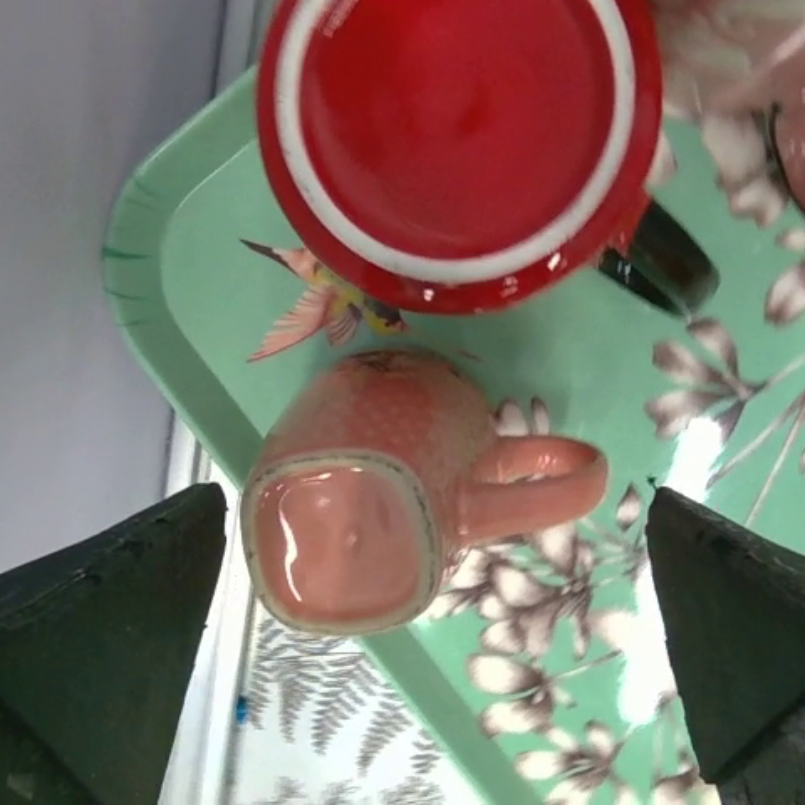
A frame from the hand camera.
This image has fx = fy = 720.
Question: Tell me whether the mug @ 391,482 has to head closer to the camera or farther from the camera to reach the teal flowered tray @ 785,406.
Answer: Farther

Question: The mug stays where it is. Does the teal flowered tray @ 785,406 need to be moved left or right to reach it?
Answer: Left

